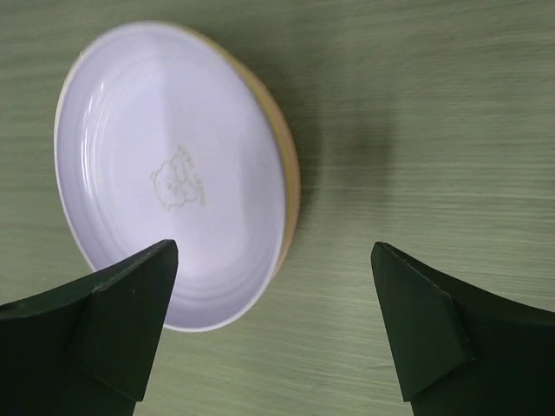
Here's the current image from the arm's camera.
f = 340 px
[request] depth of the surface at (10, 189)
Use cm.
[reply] about 33.5 cm
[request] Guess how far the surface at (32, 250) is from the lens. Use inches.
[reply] about 13.6 in
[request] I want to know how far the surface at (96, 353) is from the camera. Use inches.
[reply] about 3.3 in
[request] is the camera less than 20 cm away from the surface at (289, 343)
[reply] no
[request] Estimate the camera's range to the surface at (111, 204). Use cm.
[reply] about 28.0 cm
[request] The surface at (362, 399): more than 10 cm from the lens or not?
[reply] yes
